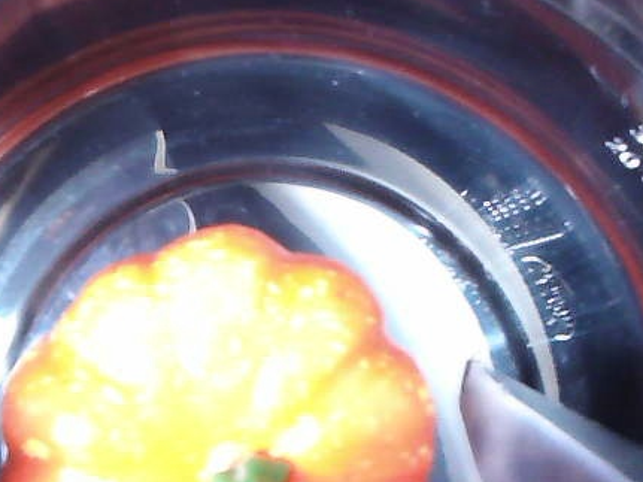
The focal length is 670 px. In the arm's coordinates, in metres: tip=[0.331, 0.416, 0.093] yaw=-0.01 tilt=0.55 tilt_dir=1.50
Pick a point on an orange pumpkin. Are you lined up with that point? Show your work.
Orange pumpkin: pixel (187, 369)
Going straight down, the gripper lands at: (229, 377)
Offset right in the picture: about -0.007 m
Offset up in the picture: about 0.001 m
Picture right, in the arm's axes = (cos(yaw), sin(yaw)) = (cos(-0.01), sin(-0.01)) = (1.000, -0.010)
Picture up, in the arm's axes = (-sin(yaw), cos(yaw)) = (0.010, 1.000)
Move = offset right * picture right + offset up * picture up = -0.007 * (1.000, -0.010) + 0.001 * (0.010, 1.000) = (-0.007, 0.001) m
New position = tip + move = (0.331, 0.416) + (-0.007, 0.001) = (0.324, 0.417) m
Length of the move = sqrt((-0.007)^2 + 0.001^2) = 0.007 m
Lined up (within 0.02 m)? 0.007 < 0.02, so yes
